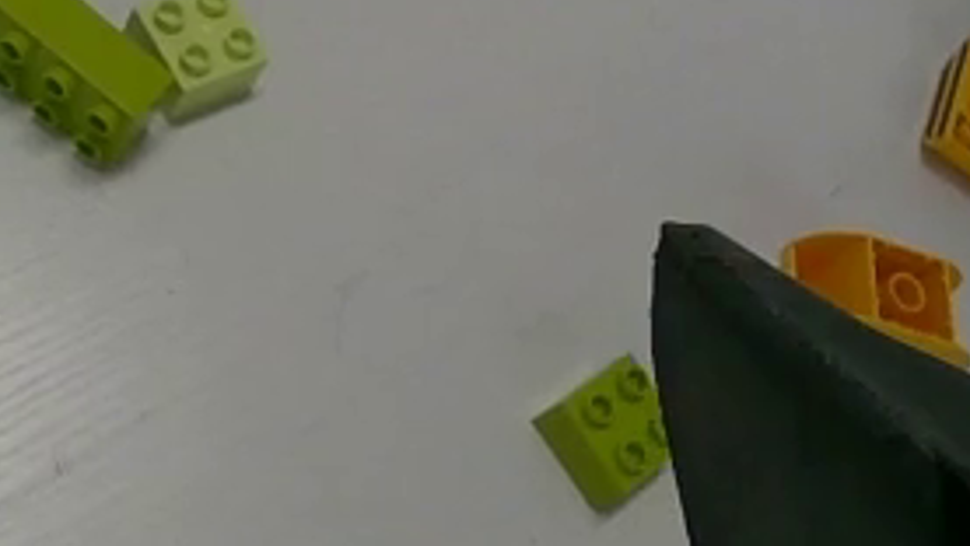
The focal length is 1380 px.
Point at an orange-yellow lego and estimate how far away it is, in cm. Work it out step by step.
Location: (891, 285)
Edge pixels: (796, 241), (954, 315)
Span in pixels = √((954 - 796)² + (315 - 241)²) = 174 px
Physical span ≈ 5.4 cm
Depth = focal length · physical span / span in pixels = 1380 · 5.4 / 174 = 42.8 cm
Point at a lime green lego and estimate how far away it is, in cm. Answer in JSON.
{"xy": [19, 22], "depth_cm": 38.0}
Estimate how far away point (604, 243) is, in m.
0.454
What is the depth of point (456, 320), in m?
0.420
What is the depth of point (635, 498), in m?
0.412
